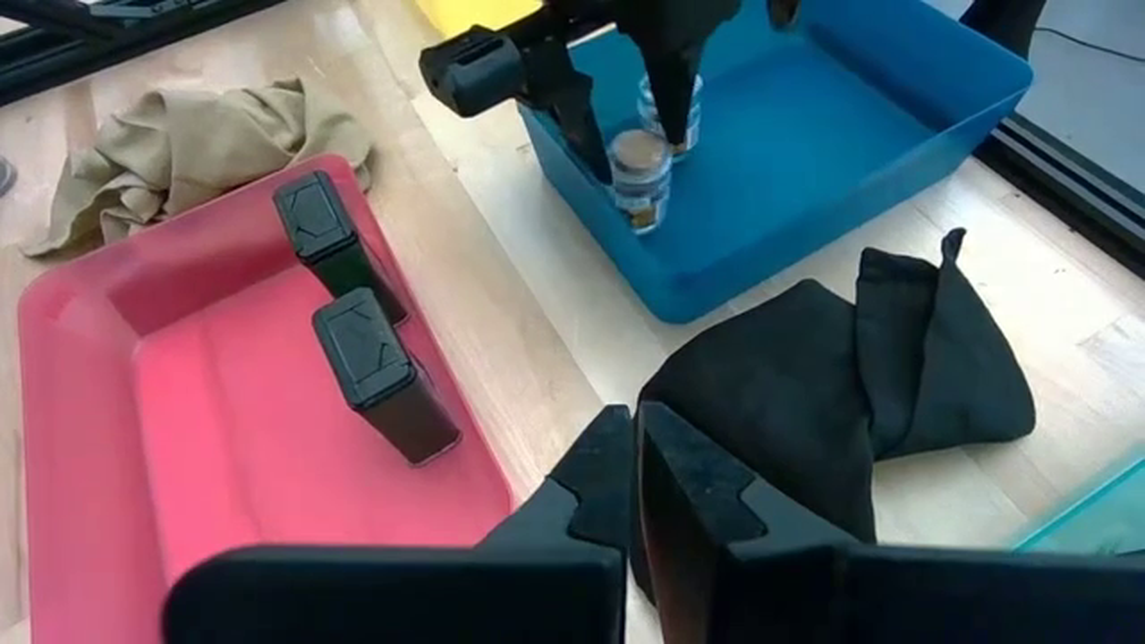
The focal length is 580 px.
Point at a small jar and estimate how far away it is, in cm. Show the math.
Location: (637, 151)
Opposite edges: (614, 181), (670, 181)
Span in the image = 670 - 614 = 56 px
Real span ~ 3.3 cm
Depth = focal length * real span / span in the image = 580 * 3.3 / 56 = 34.2 cm
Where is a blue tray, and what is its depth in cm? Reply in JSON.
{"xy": [852, 104], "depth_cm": 41.1}
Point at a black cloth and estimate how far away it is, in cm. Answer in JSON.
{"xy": [829, 385], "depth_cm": 25.7}
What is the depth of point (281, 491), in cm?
30.5
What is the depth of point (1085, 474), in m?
0.274
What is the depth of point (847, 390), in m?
0.252
